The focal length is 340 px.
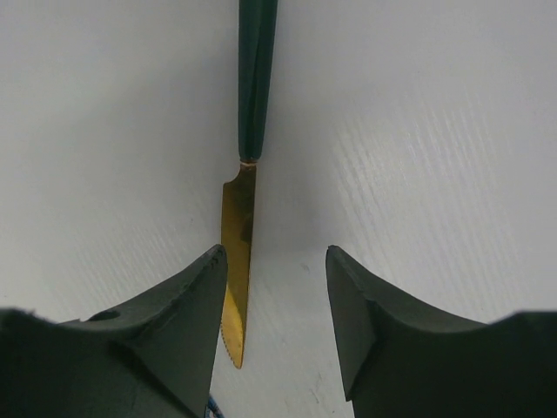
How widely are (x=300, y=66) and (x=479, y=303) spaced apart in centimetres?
14.9

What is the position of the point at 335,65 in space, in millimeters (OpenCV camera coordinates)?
(24, -62, 144)

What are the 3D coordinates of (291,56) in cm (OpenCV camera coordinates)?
(0.5, -6.6, 14.3)

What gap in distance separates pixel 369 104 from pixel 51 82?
0.140 metres

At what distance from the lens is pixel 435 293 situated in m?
0.174

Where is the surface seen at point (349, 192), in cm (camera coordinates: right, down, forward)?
(3.3, -0.9, 15.9)

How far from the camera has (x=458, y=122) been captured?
150mm

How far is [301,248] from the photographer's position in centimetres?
16.8

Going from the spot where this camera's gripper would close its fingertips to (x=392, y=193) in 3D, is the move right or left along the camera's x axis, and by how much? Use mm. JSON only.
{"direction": "right", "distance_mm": 55}

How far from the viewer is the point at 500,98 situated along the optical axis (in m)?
0.147

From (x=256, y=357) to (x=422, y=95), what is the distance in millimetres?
156

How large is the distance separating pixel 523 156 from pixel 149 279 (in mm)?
189

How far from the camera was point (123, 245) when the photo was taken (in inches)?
6.60

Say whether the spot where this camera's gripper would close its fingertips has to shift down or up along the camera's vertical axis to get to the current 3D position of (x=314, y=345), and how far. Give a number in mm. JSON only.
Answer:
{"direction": "down", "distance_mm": 55}

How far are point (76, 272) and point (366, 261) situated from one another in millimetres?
148

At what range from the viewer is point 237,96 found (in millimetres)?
148

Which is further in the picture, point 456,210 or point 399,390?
point 456,210

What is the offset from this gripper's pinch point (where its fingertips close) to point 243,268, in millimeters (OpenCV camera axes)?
(-17, 11, 19)

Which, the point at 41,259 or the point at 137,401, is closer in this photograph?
the point at 137,401

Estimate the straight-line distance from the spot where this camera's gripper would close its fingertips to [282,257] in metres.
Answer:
0.021

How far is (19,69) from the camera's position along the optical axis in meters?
0.146

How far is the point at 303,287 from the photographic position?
0.174 m

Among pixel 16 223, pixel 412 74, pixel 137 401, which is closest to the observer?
pixel 137 401

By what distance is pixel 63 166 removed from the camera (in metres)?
0.157

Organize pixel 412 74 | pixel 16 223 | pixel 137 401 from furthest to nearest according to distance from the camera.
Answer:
pixel 16 223 → pixel 412 74 → pixel 137 401

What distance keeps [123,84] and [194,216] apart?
0.216 feet
